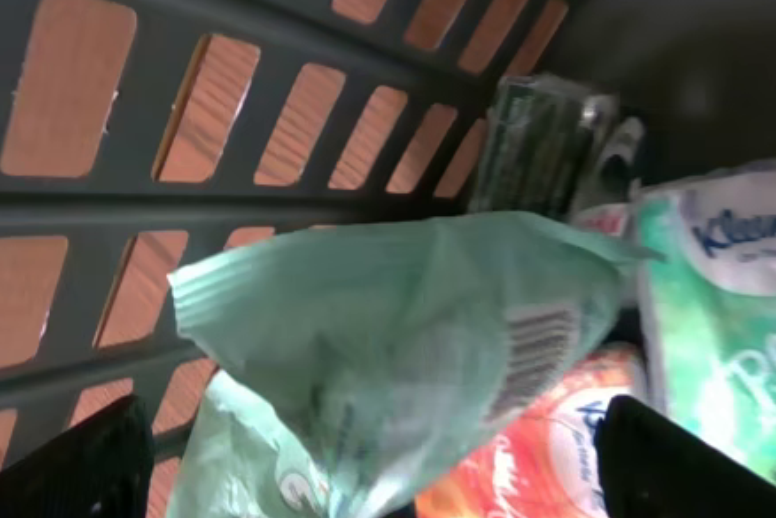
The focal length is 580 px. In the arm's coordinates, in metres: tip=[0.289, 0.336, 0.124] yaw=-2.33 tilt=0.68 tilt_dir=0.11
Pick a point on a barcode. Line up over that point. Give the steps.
Barcode: at (544, 325)
Where the gripper would land: (363, 430)
Offset right in the picture ≈ 0.025 m
Offset up in the picture ≈ 0.018 m
Picture right, in the arm's axes = (cos(yaw), sin(yaw)) = (cos(-2.33), sin(-2.33)) = (-0.688, -0.725)
Picture up, in the arm's axes = (-sin(yaw), cos(yaw)) = (0.725, -0.688)
Move = offset right * picture right + offset up * picture up = 0.025 * (-0.688, -0.725) + 0.018 * (0.725, -0.688) = (-0.004, -0.031) m
Target = tip + move = (0.289, 0.336) + (-0.004, -0.031) = (0.285, 0.305) m
Length of the move = sqrt((-0.004)^2 + (-0.031)^2) = 0.031 m
Already lined up (within 0.02 m)? 0.031 >= 0.02, so no
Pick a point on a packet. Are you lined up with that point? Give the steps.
Packet: at (397, 329)
Where the gripper would land: (363, 430)
Offset right in the picture ≈ 0.008 m
Offset up in the picture ≈ 0.018 m
Picture right, in the arm's axes = (cos(yaw), sin(yaw)) = (cos(-2.33), sin(-2.33)) = (-0.688, -0.725)
Picture up, in the arm's axes = (-sin(yaw), cos(yaw)) = (0.725, -0.688)
Move = offset right * picture right + offset up * picture up = 0.008 * (-0.688, -0.725) + 0.018 * (0.725, -0.688) = (0.008, -0.018) m
Target = tip + move = (0.289, 0.336) + (0.008, -0.018) = (0.297, 0.318) m
Length of the move = sqrt(0.008^2 + (-0.018)^2) = 0.01970 m
Lined up (within 0.02 m)? 0.01970 < 0.02, so yes
